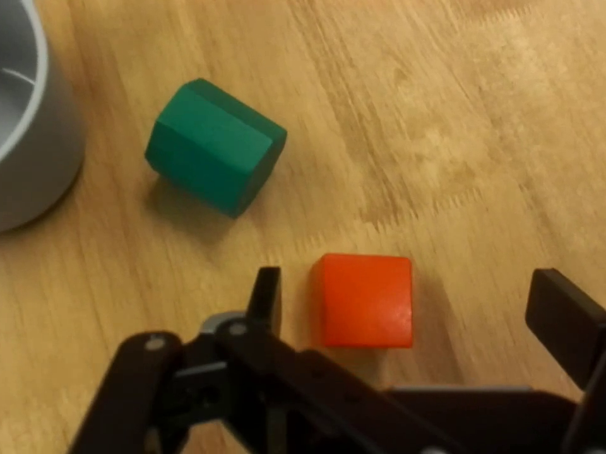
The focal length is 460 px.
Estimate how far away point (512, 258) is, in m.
0.206
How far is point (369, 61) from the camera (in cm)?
21.5
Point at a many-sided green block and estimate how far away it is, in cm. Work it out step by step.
Pixel: (213, 145)
Edges: (186, 190), (241, 102)
Apparent size = sqrt((241 - 186)^2 + (190 - 102)^2) = 104 px
Actual size: about 3.7 cm
Distance from the camera = focal length * actual size / apparent size = 460 * 3.7 / 104 = 16.4 cm
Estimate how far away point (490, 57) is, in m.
0.226
